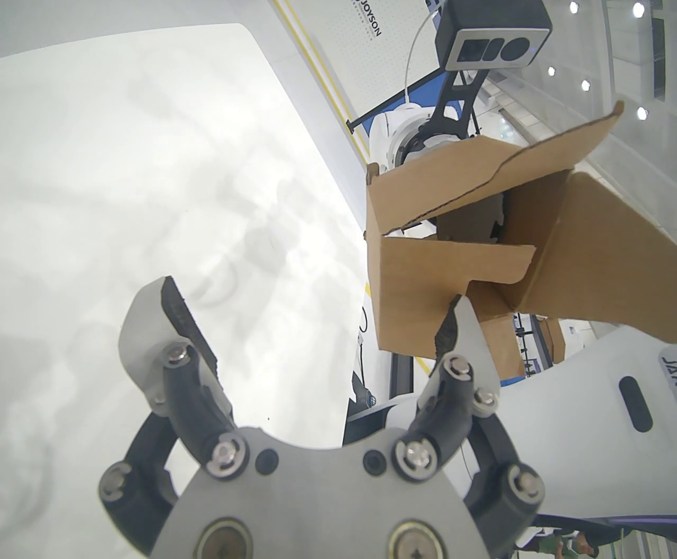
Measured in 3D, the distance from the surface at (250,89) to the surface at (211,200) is 26.9 centimetres.
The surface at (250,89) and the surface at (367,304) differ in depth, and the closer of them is the surface at (250,89).
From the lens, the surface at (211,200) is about 30.9 centimetres away.
